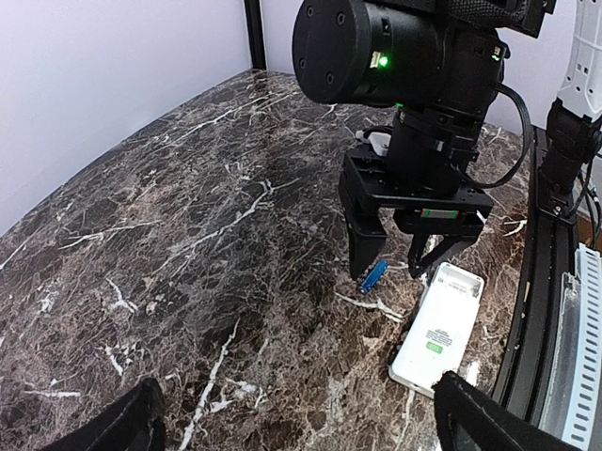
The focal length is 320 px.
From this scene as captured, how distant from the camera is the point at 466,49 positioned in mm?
134

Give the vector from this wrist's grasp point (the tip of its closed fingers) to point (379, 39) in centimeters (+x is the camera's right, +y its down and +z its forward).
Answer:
(3.2, -12.8, 1.7)

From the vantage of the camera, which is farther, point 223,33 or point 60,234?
point 223,33

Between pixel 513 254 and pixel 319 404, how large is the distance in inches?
11.02

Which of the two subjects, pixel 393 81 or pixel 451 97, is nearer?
pixel 393 81

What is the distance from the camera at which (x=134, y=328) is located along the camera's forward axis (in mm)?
295

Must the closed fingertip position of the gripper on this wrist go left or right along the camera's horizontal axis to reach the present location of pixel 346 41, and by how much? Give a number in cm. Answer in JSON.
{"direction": "right", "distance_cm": 1.8}

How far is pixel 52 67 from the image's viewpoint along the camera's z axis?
41.9 cm

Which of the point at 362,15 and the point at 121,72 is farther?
the point at 121,72

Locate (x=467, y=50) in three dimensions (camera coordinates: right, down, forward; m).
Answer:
(0.091, -0.092, 0.134)

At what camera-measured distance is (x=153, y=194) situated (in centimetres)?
44.3

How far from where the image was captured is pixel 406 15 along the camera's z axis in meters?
0.113

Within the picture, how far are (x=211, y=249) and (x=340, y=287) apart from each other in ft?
0.502

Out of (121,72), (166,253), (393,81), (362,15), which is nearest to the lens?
(362,15)

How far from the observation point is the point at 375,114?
0.567m

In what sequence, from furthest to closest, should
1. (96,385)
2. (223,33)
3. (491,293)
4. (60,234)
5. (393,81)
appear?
(223,33) → (60,234) → (491,293) → (96,385) → (393,81)

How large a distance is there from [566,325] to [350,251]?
0.258 m

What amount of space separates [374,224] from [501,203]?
291 millimetres

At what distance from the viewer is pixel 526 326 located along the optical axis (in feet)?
0.850

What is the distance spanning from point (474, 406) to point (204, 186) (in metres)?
0.431

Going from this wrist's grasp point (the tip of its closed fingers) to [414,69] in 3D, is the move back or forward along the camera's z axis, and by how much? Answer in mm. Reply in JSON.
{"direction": "forward", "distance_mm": 31}

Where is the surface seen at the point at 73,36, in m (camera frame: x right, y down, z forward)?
(-0.404, -0.351, 0.426)

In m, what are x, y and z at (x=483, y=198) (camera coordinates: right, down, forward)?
(0.135, -0.020, 0.201)

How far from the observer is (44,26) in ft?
1.213

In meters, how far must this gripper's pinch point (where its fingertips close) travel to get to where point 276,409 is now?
0.174

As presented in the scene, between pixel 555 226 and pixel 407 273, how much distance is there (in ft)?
0.827

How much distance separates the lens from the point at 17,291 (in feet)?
1.082
